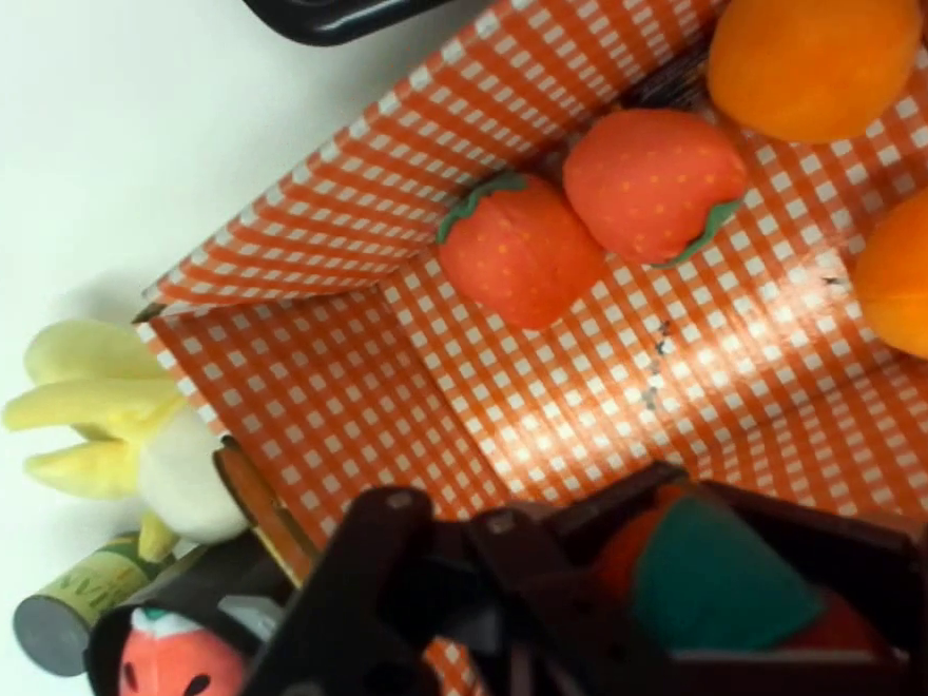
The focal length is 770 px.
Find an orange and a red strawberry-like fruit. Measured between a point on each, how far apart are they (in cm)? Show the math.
Orange: pixel (809, 56), depth ≈ 20.7 cm
Red strawberry-like fruit: pixel (654, 170), depth ≈ 22.8 cm
Gap in the image plane ≈ 4.5 cm
Depth gap = 22.8 - 20.7 = 2.1 cm
Distance = sqrt(gap in the image plane^2 + depth gap^2) = sqrt(4.5^2 + 2.1^2) = 5.0 cm
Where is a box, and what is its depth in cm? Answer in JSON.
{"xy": [719, 370], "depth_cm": 29.4}
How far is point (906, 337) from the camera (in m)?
0.242
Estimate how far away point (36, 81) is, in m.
0.333
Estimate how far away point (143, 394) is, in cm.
30.5
